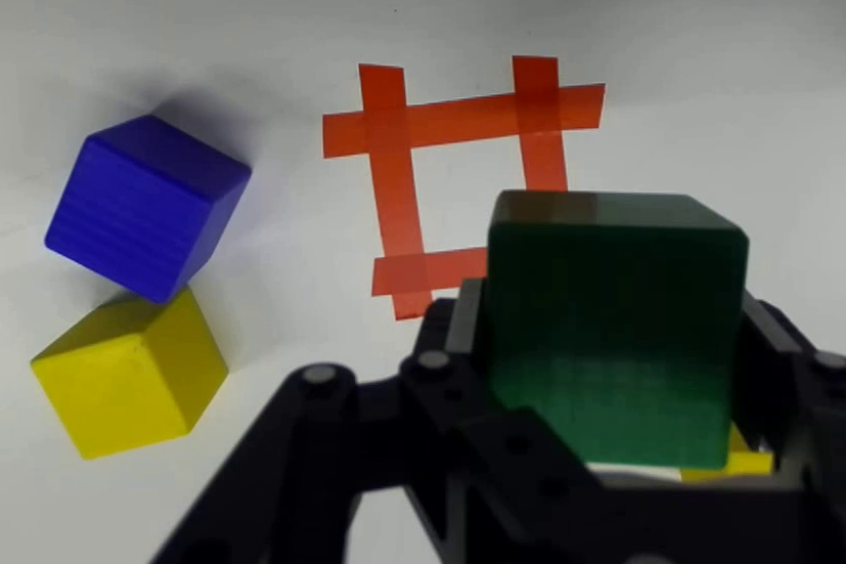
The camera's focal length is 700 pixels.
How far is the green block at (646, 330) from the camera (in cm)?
14.2
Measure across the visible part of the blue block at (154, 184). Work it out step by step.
Physical size ≈ 6.8 cm
Opposite edges: (106, 277), (183, 130)
Size in the image = √((183 - 106)² + (277 - 130)²) = 166 px
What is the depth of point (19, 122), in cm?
30.0
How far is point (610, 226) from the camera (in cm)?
14.0
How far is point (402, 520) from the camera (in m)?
0.361
